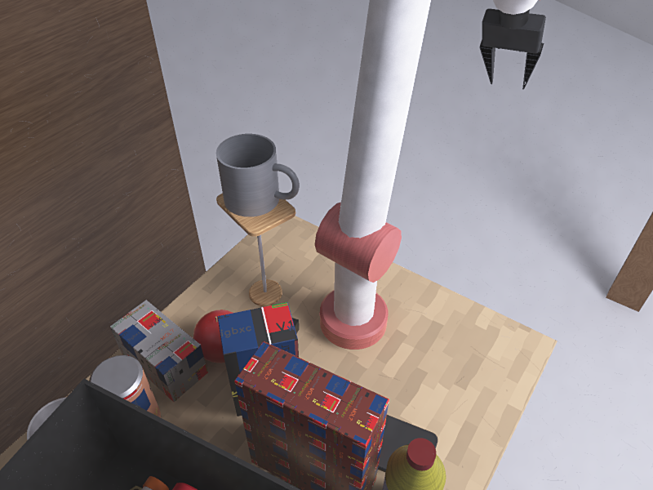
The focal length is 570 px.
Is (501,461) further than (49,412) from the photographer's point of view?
Yes

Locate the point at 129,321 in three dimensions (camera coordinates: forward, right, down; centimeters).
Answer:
(83.0, -28.9, 11.2)

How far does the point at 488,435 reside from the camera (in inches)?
30.94

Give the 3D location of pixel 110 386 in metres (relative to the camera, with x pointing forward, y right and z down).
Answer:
(0.700, -0.268, 0.175)

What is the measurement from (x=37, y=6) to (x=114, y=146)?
0.938 ft

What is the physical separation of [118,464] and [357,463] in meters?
0.351

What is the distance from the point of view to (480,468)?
0.754m

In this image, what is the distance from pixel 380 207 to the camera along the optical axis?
2.364 ft

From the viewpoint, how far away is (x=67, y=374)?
1.218m

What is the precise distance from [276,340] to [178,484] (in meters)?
0.197

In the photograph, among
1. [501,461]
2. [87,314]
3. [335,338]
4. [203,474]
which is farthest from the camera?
[501,461]

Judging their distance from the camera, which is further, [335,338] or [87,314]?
[87,314]

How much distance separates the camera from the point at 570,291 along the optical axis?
1.898 metres

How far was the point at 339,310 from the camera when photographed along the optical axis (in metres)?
0.867

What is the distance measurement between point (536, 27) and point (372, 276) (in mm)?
458

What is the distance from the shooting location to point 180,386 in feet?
2.669

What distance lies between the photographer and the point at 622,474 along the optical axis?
4.800 feet
